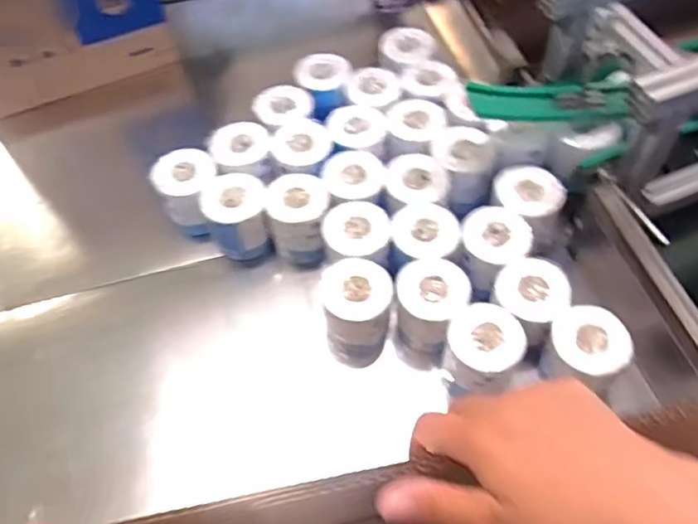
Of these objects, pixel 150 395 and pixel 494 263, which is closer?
pixel 494 263

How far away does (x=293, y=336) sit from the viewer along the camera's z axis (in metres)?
1.142

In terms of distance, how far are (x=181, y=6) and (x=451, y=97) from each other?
0.854m

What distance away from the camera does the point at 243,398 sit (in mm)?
1166

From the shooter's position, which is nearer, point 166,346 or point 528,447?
point 528,447

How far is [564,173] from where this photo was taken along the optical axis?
3.308ft

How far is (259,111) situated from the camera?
3.525 ft

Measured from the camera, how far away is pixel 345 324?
0.884 m

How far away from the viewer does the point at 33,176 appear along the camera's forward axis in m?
1.231

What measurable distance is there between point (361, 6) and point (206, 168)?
837 millimetres

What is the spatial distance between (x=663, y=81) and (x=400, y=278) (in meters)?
0.421

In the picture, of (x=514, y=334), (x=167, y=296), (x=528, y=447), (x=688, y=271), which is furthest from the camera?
(x=688, y=271)

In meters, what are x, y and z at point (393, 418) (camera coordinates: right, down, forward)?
(0.080, 0.281, 1.131)

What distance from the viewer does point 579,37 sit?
3.237 feet

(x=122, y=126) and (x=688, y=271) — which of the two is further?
(x=688, y=271)

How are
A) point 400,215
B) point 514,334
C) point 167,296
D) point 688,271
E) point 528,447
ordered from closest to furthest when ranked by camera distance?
point 528,447 < point 514,334 < point 400,215 < point 167,296 < point 688,271

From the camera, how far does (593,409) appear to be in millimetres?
305

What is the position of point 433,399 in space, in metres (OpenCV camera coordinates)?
(0.146, 0.238, 1.092)

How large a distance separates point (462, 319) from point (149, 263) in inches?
30.63

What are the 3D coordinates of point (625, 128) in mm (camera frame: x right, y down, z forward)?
(419, -203, 955)

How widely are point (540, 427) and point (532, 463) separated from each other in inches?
0.72

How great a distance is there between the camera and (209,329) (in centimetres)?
113.9
